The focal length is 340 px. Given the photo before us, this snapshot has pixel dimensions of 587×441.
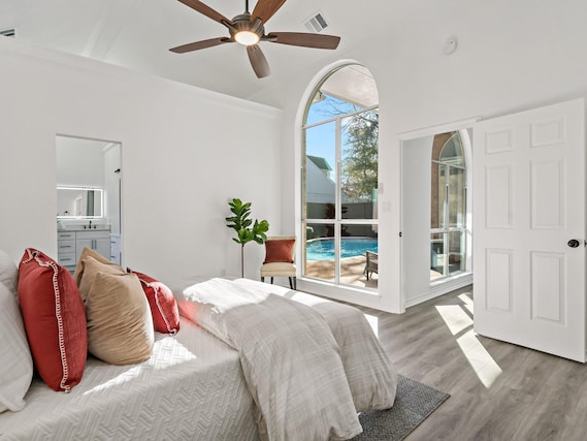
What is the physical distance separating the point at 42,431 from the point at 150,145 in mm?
3663

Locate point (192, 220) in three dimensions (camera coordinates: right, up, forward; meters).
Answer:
(-1.36, 0.00, 4.53)

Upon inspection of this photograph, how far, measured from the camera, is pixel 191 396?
1.29m

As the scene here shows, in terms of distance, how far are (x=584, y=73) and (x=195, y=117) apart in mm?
4111

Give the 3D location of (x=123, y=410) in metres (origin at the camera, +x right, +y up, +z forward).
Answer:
(-0.58, -0.65, 1.15)

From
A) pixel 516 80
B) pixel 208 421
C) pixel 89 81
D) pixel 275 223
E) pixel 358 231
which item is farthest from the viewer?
pixel 275 223

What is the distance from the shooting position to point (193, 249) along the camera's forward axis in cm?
455

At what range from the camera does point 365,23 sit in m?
3.99

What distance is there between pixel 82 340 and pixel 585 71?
378 cm

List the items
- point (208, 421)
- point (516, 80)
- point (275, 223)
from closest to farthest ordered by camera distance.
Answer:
point (208, 421)
point (516, 80)
point (275, 223)

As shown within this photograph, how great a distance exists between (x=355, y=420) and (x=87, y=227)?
580 cm

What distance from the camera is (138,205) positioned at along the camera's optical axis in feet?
13.3

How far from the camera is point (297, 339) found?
1.53 meters

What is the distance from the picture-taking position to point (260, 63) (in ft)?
10.6

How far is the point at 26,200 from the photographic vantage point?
11.1 ft

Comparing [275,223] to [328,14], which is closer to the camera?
[328,14]

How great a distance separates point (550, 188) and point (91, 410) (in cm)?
332

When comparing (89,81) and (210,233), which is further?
(210,233)

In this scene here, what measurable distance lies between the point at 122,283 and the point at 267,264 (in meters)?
3.35

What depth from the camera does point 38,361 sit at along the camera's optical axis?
119 centimetres

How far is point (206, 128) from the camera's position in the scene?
4.67 m

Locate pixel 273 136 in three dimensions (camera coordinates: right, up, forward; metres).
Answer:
(-0.32, 1.35, 5.45)

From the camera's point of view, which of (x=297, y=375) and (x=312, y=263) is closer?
(x=297, y=375)
